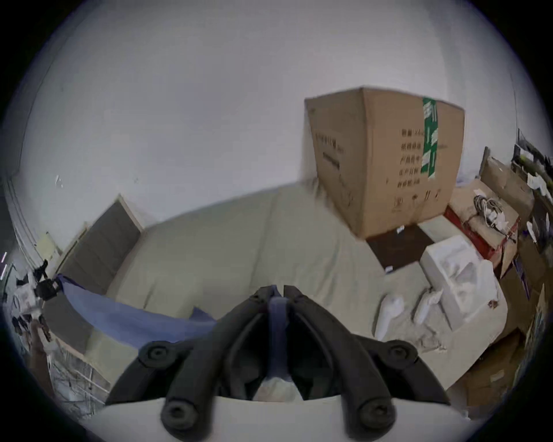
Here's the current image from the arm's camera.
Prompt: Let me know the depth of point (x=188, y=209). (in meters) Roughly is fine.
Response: 1.10 meters.

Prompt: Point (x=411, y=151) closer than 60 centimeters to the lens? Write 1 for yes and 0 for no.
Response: 1

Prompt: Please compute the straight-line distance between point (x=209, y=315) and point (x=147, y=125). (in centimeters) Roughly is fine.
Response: 113 centimeters.

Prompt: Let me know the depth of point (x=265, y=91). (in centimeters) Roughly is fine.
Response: 71 centimeters.

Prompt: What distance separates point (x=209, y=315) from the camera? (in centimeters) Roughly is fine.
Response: 45 centimeters.

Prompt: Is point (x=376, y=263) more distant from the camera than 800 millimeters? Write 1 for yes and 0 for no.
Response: 0

